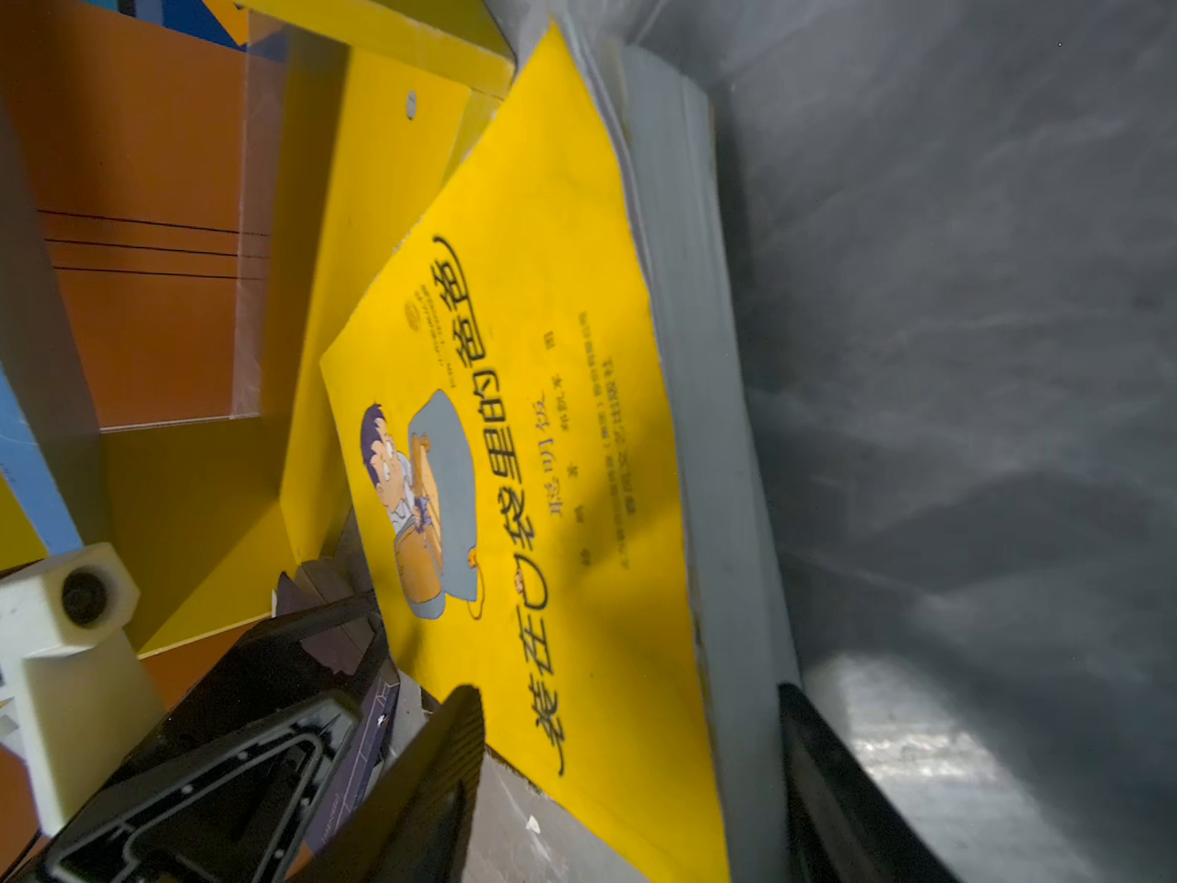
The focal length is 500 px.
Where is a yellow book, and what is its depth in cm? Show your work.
Location: (532, 378)
Endpoints: (495, 117), (609, 843)
Size in the image = √((609 − 495)² + (843 − 117)²) = 735 px
Physical size ≈ 15.7 cm
Depth = focal length × physical size / size in the image = 500 × 15.7 / 735 = 10.7 cm
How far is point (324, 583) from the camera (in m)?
0.377
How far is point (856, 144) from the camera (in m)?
0.091
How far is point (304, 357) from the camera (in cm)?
35.7
